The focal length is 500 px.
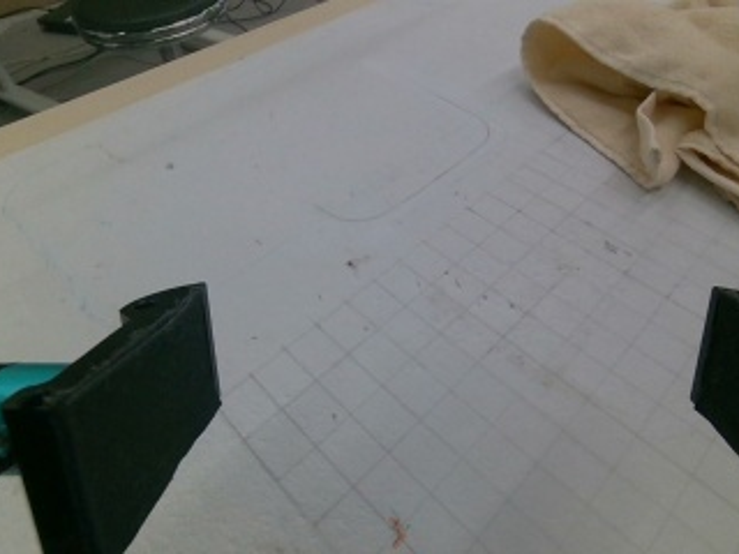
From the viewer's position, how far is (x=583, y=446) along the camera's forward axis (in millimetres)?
204

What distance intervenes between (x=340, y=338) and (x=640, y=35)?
28.8cm

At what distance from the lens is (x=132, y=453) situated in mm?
70

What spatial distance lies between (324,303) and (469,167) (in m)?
0.140

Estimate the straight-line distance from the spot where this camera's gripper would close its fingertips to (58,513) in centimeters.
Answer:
7.8

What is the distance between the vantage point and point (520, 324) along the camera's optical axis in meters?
0.246

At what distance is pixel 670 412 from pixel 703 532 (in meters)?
0.049

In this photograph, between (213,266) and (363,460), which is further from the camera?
(213,266)

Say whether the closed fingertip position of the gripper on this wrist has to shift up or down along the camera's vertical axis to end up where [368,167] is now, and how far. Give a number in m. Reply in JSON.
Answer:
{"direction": "up", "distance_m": 0.080}

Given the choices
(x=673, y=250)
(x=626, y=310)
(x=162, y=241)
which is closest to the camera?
(x=626, y=310)

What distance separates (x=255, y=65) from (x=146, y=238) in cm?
20.5

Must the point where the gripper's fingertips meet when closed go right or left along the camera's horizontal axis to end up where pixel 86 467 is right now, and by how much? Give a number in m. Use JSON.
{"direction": "left", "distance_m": 0.051}

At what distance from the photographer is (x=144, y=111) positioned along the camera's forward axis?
0.390 m

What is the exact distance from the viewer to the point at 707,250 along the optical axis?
269 mm

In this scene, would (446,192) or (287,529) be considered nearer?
(287,529)

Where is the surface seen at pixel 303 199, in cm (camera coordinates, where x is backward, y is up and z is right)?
(-31.5, 4.8, -4.0)

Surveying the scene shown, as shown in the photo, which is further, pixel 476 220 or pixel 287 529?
pixel 476 220

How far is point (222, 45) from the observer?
458 mm

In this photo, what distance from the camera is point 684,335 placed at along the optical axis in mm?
235

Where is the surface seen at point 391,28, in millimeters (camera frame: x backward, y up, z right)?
(-463, 231, 21)

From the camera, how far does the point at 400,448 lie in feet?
0.688

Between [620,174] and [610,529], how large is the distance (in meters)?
0.221

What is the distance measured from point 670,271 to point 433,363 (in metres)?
0.144

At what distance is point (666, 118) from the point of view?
31.1 centimetres

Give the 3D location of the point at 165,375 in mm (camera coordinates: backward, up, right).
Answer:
(-78, -15, -31)

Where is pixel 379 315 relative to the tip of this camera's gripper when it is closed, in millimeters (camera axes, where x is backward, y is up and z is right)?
(-142, -12, -12)

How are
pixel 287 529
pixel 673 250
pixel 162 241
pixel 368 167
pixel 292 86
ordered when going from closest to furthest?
pixel 287 529 < pixel 673 250 < pixel 162 241 < pixel 368 167 < pixel 292 86
